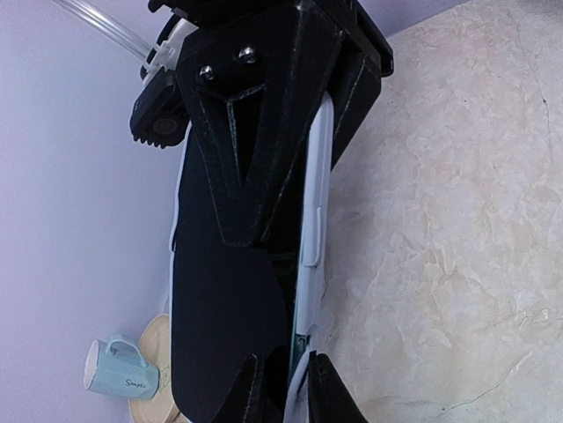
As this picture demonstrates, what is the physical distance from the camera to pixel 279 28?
86 mm

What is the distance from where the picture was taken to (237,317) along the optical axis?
0.111m

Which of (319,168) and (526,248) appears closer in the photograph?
(319,168)

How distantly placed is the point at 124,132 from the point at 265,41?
60.1cm

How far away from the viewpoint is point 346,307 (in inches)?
10.47

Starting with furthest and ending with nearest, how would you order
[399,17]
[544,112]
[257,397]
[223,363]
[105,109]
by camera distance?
[105,109] > [399,17] > [544,112] > [223,363] > [257,397]

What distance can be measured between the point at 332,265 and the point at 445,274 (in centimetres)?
11.8

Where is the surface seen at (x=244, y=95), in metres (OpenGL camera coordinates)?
(-0.013, 0.042, -0.106)

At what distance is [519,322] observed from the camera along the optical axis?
0.504 feet

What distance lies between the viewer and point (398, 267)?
0.809 ft

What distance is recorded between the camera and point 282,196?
0.092 meters

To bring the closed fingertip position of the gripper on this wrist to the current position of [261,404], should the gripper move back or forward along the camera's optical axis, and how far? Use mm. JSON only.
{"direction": "back", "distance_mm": 23}

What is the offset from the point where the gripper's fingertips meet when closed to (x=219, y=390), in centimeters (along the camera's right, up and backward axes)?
(-2.8, -2.4, -2.0)

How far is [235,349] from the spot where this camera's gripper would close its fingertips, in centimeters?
2.5

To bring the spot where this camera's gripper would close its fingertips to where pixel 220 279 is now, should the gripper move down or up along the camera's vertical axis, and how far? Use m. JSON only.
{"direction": "up", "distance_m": 0.024}

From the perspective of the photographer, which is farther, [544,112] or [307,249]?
[544,112]

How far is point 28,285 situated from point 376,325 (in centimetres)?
53.5

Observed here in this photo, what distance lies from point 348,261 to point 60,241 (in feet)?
1.600

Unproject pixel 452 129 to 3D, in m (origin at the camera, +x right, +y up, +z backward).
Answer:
(0.167, 0.081, -0.267)

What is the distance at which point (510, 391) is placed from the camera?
13.5cm

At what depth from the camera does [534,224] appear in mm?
173

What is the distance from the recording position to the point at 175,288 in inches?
5.47

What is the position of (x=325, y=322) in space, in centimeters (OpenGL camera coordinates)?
(3.9, -10.2, -27.5)

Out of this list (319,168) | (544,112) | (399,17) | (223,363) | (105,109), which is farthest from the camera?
(105,109)

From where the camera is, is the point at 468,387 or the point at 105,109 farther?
the point at 105,109

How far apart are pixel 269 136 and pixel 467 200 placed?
0.209 meters

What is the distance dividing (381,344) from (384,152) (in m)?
0.199
